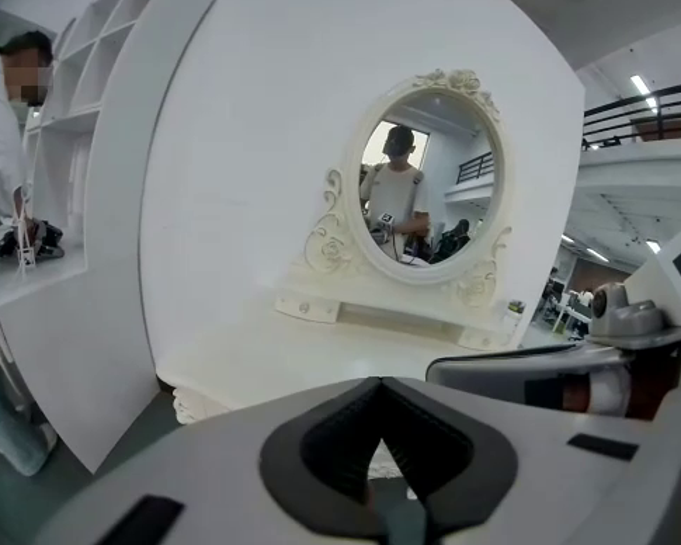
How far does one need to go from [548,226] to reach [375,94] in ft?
2.546

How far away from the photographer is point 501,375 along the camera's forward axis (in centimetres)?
7.9

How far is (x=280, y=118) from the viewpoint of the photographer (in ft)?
1.862

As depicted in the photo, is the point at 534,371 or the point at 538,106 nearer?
the point at 534,371

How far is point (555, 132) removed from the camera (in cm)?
46.8

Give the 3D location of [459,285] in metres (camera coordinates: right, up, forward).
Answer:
(0.391, -0.044, 0.626)

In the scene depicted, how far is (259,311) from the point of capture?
566mm

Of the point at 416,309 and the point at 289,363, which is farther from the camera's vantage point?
the point at 416,309

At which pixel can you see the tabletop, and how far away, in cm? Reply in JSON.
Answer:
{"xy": [266, 367], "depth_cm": 37.8}

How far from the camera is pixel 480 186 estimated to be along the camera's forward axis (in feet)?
1.833

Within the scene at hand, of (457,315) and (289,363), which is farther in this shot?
(457,315)

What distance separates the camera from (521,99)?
1.461ft

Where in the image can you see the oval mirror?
[427,188]

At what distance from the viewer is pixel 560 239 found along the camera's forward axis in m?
0.579

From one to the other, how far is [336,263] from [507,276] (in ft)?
1.971

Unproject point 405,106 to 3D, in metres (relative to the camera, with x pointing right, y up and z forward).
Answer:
(0.173, 0.498, 0.515)

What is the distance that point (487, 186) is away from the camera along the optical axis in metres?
0.552

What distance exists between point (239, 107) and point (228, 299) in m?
0.642

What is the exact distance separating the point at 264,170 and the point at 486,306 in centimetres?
86.4
